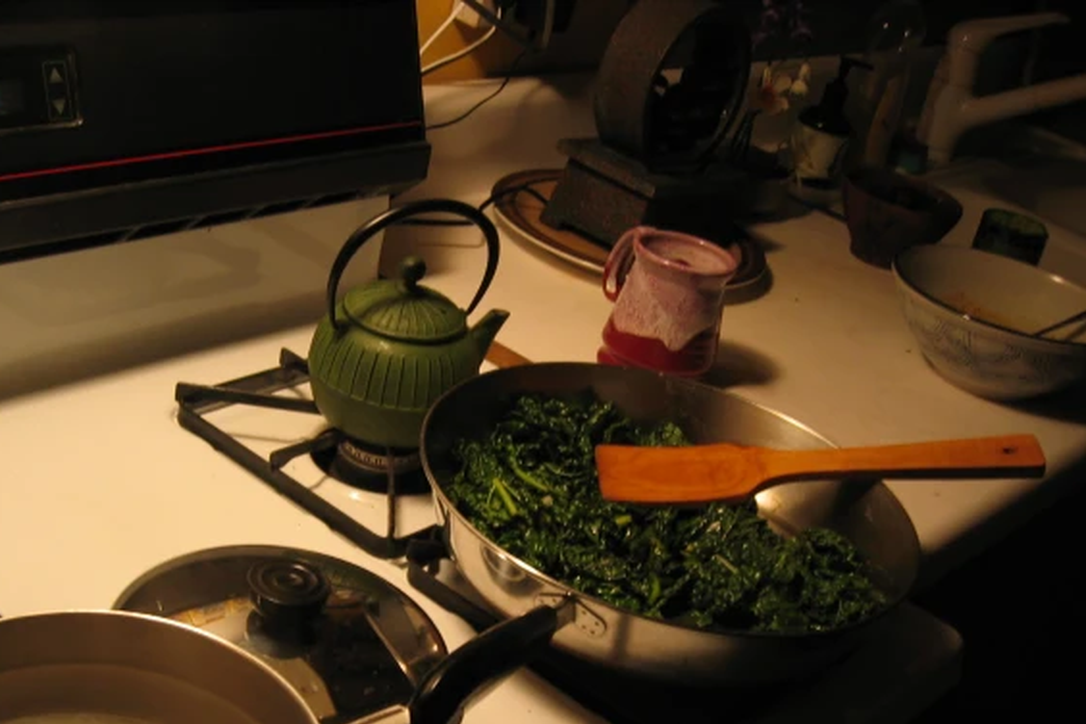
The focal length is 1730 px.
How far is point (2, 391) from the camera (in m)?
1.154
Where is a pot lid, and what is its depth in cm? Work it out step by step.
Pixel: (301, 626)
Edges: (155, 568), (424, 672)
Apparent size = √((424 − 155)² + (672 − 568)²) = 288 px
Actual size ≈ 15.9 cm
Depth = focal length × actual size ÷ apparent size = 1730 × 15.9 ÷ 288 = 95.5 cm
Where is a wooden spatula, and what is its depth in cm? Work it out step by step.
Pixel: (800, 465)
Edges: (603, 476), (1042, 453)
Apparent size = √((1042 − 603)² + (476 − 453)²) = 440 px
Actual size ≈ 26.9 cm
Depth = focal length × actual size ÷ apparent size = 1730 × 26.9 ÷ 440 = 105.8 cm
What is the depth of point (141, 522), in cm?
105.2
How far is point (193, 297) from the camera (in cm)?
124.0
